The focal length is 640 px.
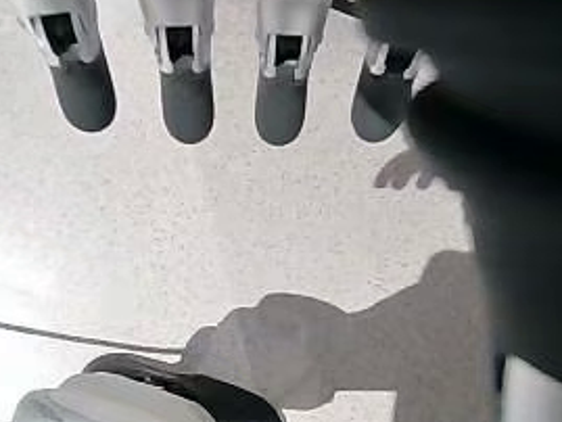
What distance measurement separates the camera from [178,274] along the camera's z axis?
2.035ft

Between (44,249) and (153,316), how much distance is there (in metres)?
0.122

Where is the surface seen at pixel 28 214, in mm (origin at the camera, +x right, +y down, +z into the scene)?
(-243, 4, 598)

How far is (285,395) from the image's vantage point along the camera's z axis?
0.622 metres

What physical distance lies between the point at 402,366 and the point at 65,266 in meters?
0.351

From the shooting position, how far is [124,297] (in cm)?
60.2

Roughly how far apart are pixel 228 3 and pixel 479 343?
434 mm

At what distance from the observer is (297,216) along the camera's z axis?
66.0 centimetres

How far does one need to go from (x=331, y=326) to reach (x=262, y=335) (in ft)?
0.234

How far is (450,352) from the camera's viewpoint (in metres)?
0.658

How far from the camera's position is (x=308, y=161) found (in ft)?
2.215

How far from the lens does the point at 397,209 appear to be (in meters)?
0.683

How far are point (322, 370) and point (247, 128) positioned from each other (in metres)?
0.258

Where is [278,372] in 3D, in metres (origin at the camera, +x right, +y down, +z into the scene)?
(-0.002, 0.163, 0.623)

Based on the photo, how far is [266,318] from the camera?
0.630 metres

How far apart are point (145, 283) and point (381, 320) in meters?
0.243

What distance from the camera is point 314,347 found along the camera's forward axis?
0.635m

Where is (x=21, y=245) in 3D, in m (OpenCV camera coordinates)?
(-0.248, 0.033, 0.591)
